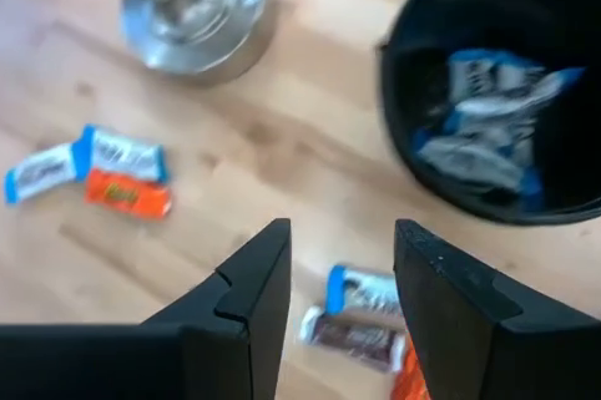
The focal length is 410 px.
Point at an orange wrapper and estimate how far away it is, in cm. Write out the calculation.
Location: (139, 198)
Edge pixels: (123, 211), (132, 179)
Size in the image = √((132 − 123)² + (211 − 179)²) = 33 px
True size ≈ 2.8 cm
Distance from the camera = focal length × true size / size in the image = 410 × 2.8 / 33 = 34.8 cm
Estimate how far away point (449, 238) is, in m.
0.303
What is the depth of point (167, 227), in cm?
34.8
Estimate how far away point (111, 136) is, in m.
0.351
